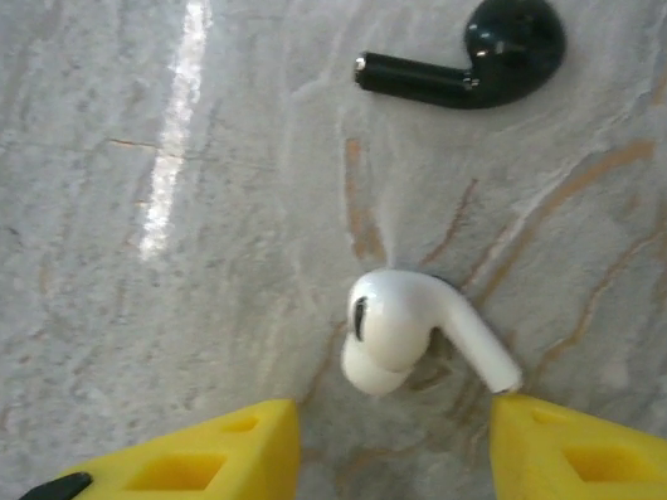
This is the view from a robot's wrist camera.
Estimate the sideways and vertical offset of the black earbud near (514,33) from the gripper's line of sight.
Right: 1.8 cm, up: 6.8 cm
What's the forward offset of the black earbud near (514,33) from the fingertips along the tool axis?
1.0 cm
If I want the jaws centered on the white earbud near (395,309) vertically in the wrist view, how far up or down do I go?
Up: 2.7 cm
